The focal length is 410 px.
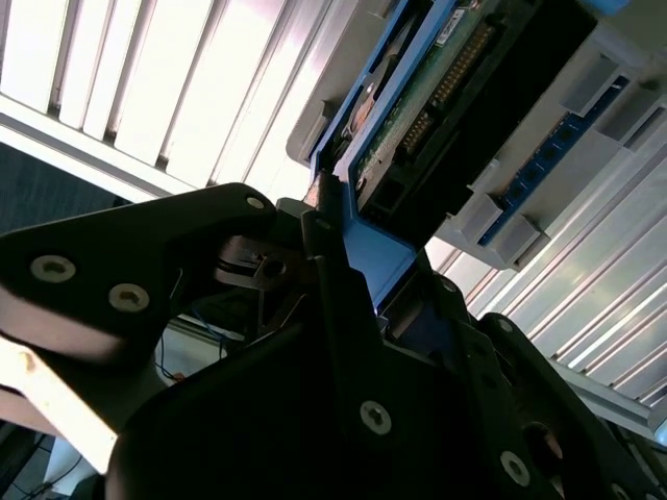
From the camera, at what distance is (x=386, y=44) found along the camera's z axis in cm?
20.9

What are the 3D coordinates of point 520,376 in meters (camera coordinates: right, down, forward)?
(0.049, 0.034, 0.107)

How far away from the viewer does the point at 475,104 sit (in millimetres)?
105

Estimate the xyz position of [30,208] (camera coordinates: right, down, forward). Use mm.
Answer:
(-920, -117, 1246)

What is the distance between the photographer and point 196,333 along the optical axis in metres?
1.271

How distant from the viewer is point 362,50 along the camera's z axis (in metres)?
0.260

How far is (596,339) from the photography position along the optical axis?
1.270ft

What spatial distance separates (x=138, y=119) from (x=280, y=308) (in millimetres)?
250

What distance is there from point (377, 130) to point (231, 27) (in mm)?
170

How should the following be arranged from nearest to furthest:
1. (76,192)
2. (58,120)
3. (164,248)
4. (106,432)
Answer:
1. (106,432)
2. (164,248)
3. (58,120)
4. (76,192)

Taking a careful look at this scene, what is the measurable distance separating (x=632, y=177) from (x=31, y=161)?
1404mm

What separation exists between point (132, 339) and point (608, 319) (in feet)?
1.393

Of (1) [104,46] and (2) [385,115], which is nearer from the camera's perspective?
(2) [385,115]

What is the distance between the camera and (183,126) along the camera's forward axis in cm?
29.4

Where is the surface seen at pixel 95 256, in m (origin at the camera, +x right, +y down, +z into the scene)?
(-0.042, 0.002, 0.073)

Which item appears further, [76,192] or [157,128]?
[76,192]

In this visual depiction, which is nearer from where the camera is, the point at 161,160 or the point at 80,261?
the point at 80,261

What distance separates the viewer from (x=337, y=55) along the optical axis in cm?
26.3

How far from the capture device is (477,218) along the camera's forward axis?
0.305 m

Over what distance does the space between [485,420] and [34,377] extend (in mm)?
76

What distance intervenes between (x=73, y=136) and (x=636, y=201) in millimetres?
427

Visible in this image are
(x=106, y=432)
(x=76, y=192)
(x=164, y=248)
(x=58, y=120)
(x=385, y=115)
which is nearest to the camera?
(x=106, y=432)

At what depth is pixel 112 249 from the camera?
0.076 meters
